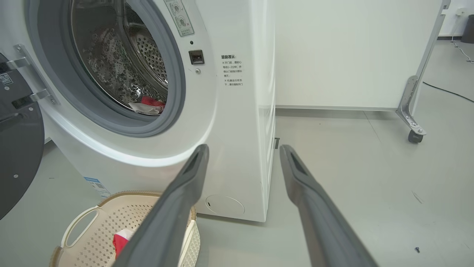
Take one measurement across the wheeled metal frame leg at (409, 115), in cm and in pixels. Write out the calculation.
Physical size ≈ 22.9 cm
Opposite edges: (405, 85), (413, 142)
Apparent size = √((413 - 405)² + (142 - 85)²) = 58 px
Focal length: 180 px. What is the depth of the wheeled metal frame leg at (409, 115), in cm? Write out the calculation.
Depth = focal length · physical size / apparent size = 180 · 22.9 / 58 = 71.1 cm
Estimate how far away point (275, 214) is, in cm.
52.5
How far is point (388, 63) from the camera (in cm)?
67.5
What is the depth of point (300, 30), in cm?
67.9
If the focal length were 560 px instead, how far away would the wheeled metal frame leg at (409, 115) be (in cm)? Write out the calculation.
Depth = focal length · physical size / apparent size = 560 · 22.9 / 58 = 221.1 cm
